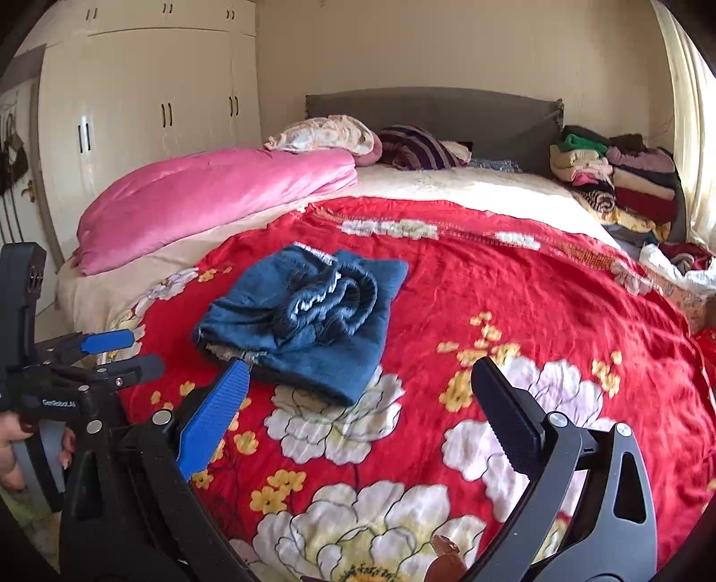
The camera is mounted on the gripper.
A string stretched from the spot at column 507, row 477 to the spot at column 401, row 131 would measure 180 centimetres.
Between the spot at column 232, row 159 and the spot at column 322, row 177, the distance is 37 centimetres.
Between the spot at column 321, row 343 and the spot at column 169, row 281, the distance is 33 centimetres.
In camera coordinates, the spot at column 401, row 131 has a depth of 154 centimetres.
